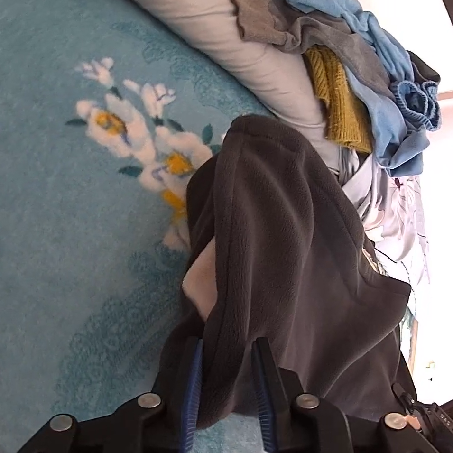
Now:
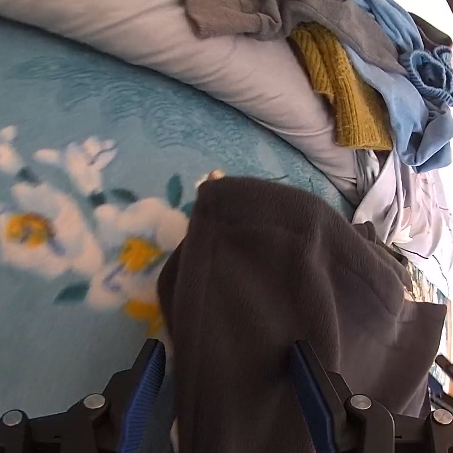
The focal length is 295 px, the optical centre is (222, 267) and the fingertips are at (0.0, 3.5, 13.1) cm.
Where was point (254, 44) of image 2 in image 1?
[278, 53]
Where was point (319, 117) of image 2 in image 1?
[315, 115]
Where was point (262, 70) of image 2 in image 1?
[280, 72]
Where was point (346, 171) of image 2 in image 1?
[331, 162]
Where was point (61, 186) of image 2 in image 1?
[137, 106]
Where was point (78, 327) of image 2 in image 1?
[129, 193]
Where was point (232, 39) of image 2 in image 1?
[264, 46]
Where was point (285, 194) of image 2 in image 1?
[284, 134]
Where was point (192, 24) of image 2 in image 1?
[239, 30]
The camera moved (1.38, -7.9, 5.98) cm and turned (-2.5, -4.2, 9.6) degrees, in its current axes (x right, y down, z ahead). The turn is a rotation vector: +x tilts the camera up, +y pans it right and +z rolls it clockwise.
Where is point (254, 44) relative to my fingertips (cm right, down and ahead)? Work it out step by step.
Same point in image 1: (278, 53)
Lens distortion: too large to triangulate
Depth ≈ 18.8 cm
Right of the camera ≈ 2.7 cm
Down from the camera ≈ -18.2 cm
From the fingertips = (right, down, depth) - fingertips = (2.7, -18.2, 18.8) - (0.0, 3.5, 13.1) = (2.7, -21.7, 5.7) cm
Between the fingers? no
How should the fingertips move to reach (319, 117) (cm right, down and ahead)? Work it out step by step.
Same point in image 1: (315, 115)
Lens distortion: too large to triangulate
Depth ≈ 23.3 cm
Right of the camera ≈ 8.9 cm
Down from the camera ≈ -13.7 cm
From the fingertips = (right, down, depth) - fingertips = (8.9, -13.7, 23.3) - (0.0, 3.5, 13.1) = (8.9, -17.2, 10.2) cm
Between the fingers? no
